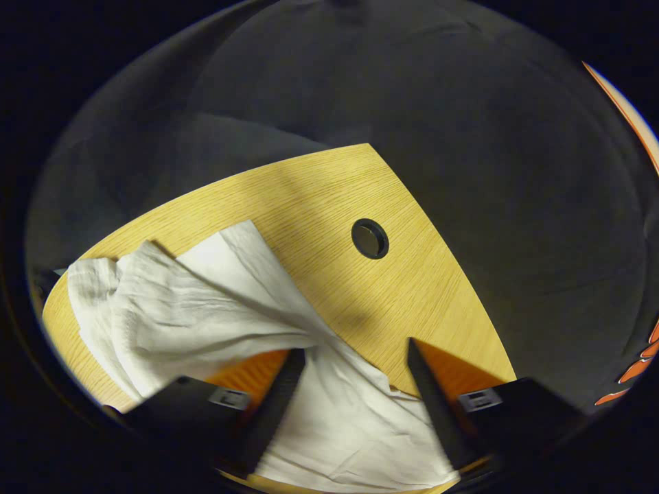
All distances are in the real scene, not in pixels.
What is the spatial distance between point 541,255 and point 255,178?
420 mm

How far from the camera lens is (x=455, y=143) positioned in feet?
0.772

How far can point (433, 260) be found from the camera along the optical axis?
33.2 cm

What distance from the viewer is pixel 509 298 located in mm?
297

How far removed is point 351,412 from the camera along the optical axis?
0.527 ft

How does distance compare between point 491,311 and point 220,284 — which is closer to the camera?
point 220,284

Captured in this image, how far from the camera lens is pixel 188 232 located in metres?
0.180

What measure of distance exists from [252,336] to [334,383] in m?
0.093

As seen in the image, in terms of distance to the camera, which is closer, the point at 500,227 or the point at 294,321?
the point at 294,321

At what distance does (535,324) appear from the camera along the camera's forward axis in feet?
0.858

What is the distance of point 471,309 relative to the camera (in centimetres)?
33.8

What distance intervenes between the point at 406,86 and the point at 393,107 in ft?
0.153

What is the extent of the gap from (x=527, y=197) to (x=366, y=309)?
275 millimetres

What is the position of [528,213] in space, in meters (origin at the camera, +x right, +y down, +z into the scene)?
(0.271, -0.055, 0.206)

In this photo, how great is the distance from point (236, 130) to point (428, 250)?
1.379 feet

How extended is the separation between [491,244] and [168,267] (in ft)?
1.368

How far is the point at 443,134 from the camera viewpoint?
0.240 metres

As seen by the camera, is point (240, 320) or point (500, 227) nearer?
point (240, 320)

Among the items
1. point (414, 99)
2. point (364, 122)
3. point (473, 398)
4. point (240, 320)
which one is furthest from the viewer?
point (364, 122)

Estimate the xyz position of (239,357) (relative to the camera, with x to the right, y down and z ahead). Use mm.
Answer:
(-75, 99, 147)

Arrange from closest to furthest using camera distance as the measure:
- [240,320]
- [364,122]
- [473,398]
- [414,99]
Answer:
1. [473,398]
2. [240,320]
3. [414,99]
4. [364,122]

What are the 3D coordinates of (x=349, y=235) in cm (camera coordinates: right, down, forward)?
(2.5, -1.6, 27.7)

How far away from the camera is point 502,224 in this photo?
24.8 cm
